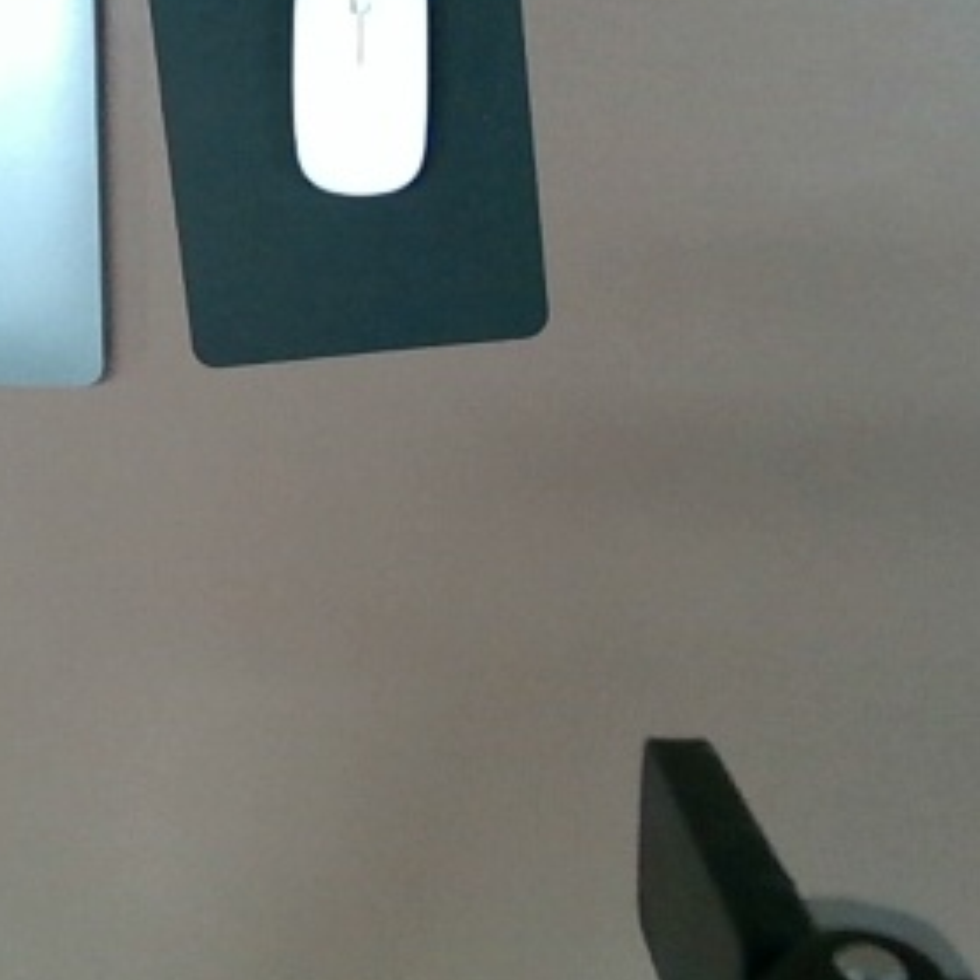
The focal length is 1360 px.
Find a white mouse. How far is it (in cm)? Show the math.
Pixel: (358, 15)
Opposite edges: (295, 63), (425, 63)
Apparent size = 425 - 295 = 130 px
Real size ≈ 5.6 cm
Distance from the camera = focal length × real size / apparent size = 1360 × 5.6 / 130 = 58.6 cm
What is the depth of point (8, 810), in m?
0.67
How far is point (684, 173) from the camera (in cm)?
61.0
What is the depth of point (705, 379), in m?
0.62
